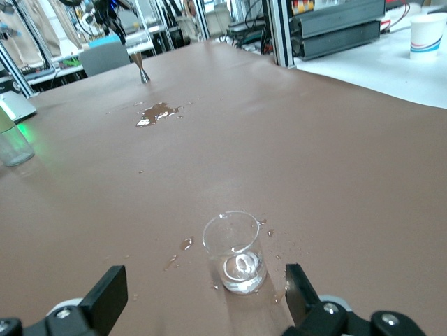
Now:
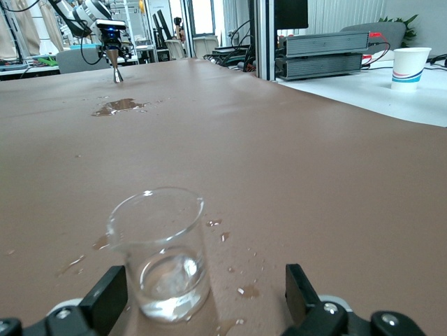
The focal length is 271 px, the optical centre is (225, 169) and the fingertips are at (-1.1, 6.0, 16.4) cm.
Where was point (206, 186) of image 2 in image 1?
[249, 191]
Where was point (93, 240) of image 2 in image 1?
[179, 243]
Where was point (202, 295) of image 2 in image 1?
[263, 277]
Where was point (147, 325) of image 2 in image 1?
[231, 296]
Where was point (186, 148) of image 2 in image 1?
[226, 155]
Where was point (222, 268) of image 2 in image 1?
[272, 256]
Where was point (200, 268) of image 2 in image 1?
[261, 261]
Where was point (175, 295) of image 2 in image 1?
[247, 278]
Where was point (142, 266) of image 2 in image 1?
[223, 261]
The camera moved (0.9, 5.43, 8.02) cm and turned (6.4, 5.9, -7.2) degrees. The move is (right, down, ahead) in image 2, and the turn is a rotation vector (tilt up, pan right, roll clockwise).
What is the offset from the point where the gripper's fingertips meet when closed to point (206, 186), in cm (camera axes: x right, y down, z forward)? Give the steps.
Same point in image 1: (249, 191)
Lens distortion: small
Corrected for the turn = (249, 191) rotated by (-6.4, -5.9, 7.2) degrees = (216, 223)
Shift in y = 223 − 186 = 37 px
Pixels from centre = 223 − 169 = 54 px
Depth = (focal length × move down − pixels from centre × move ahead) ÷ shift = (271 × 5.43 − 54 × 8.02) ÷ 37 = (1471.53 − 433.08) ÷ 37 = 1038.45 ÷ 37 = 28.1 cm
Right of the camera = (x − centre x) × depth ÷ focal length = (206 − 225) × 28.1 ÷ 271 = -2.0 cm
Down from the camera = (y − centre y) × depth ÷ focal length = (186 − 169) × 28.1 ÷ 271 = 1.8 cm
From the fingertips = (right, down, depth) − fingertips = (-2.0, 1.8, 28.1) − (-1.1, 6.0, 16.4) = (-0.9, -4.2, 11.7) cm
Between the fingers? no
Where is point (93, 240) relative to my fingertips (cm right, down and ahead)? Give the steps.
Same point in image 1: (179, 243)
Lens distortion: small
Corrected for the turn = (179, 243) rotated by (-6.4, -5.9, 7.2) degrees = (136, 270)
Shift in x = 136 − 93 = 43 px
Pixels from centre = 136 − 225 = -89 px
Depth = (focal length × move right − pixels from centre × move ahead) ÷ shift = (271 × 0.9 − (-89) × 8.02) ÷ 43 = (243.9 − (-713.78)) ÷ 43 = 957.68 ÷ 43 = 22.3 cm
Right of the camera = (x − centre x) × depth ÷ focal length = (93 − 225) × 22.3 ÷ 271 = -10.9 cm
Down from the camera = (y − centre y) × depth ÷ focal length = (240 − 169) × 22.3 ÷ 271 = 5.8 cm
From the fingertips = (right, down, depth) − fingertips = (-10.9, 5.8, 22.3) − (-1.1, 6.0, 16.4) = (-9.8, -0.2, 5.9) cm
Between the fingers? no
